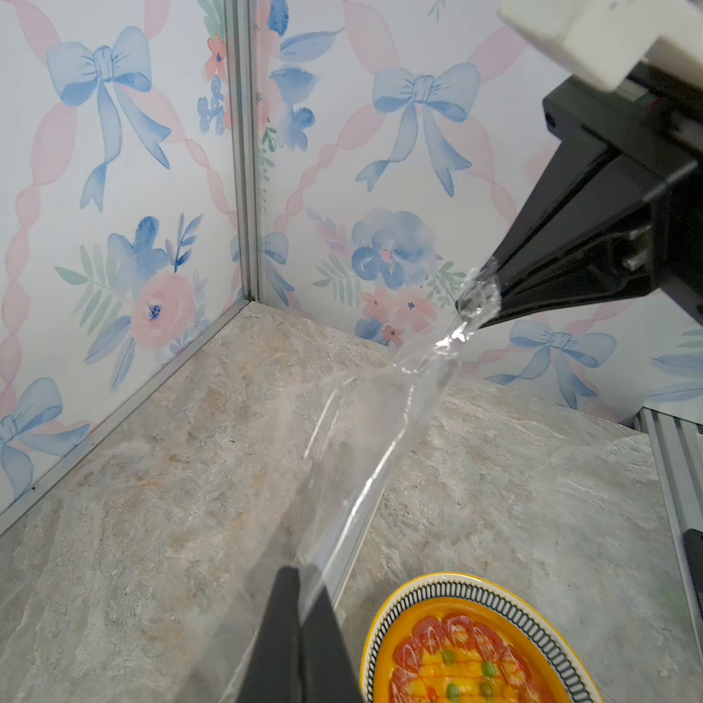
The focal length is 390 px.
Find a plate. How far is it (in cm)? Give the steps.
Position in the image: (450, 623)
Opposite edges: (367, 637), (561, 637)
Span in pixels = 561 − 367 = 194 px
Actual span ≈ 18.0 cm
Depth = focal length × actual span ÷ span in pixels = 390 × 18.0 ÷ 194 = 36.2 cm
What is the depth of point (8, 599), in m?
0.399
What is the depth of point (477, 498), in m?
0.501
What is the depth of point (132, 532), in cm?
45.6
